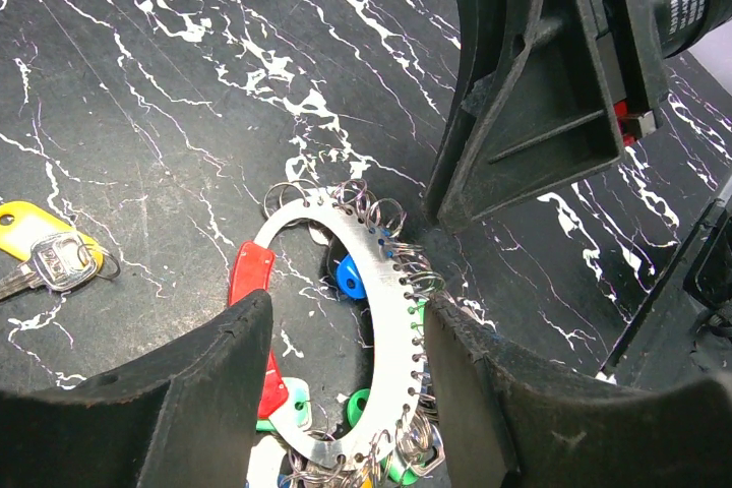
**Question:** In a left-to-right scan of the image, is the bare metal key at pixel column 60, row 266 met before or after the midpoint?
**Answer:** before

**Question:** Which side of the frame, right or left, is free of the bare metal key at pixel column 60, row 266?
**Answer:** right

